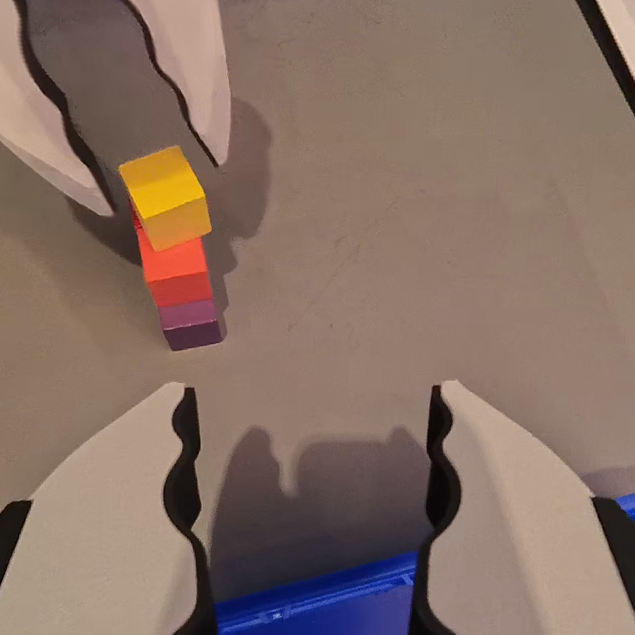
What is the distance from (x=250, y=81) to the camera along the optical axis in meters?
0.352

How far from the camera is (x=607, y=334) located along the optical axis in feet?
0.984

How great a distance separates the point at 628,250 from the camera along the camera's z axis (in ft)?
1.059

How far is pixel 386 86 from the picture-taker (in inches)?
14.12

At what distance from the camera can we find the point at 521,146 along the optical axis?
0.347 metres

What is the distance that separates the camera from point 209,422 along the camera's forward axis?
265 mm

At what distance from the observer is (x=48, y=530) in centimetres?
8.1

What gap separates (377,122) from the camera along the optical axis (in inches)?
13.67
